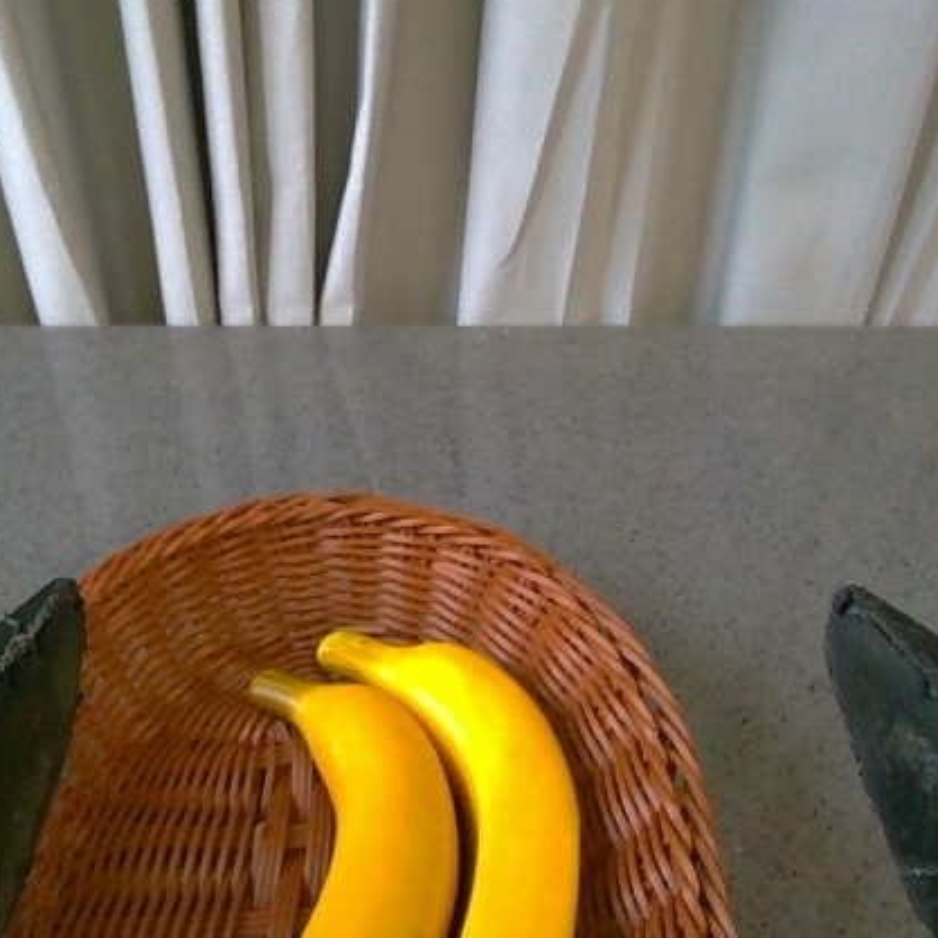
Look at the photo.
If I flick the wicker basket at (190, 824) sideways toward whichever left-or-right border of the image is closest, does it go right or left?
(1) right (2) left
(2) left

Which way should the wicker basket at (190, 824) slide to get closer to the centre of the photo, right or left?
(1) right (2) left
(1) right

